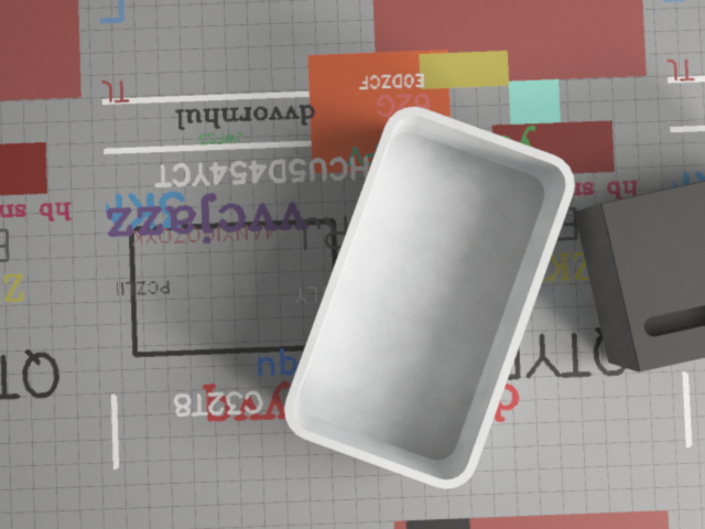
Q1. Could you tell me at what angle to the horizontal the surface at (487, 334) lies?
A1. around 0 deg

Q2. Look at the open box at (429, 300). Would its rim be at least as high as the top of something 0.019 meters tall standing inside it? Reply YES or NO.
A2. YES

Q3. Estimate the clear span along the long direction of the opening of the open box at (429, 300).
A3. around 0.133 meters

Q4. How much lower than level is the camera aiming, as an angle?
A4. around 88 deg

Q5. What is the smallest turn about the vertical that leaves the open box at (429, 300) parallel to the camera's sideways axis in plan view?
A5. around 70 deg

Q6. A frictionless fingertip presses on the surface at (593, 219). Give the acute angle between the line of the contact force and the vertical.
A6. around 90 deg

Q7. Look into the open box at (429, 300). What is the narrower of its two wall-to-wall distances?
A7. around 0.073 meters

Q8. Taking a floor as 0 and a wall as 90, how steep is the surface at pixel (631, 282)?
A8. around 0 deg

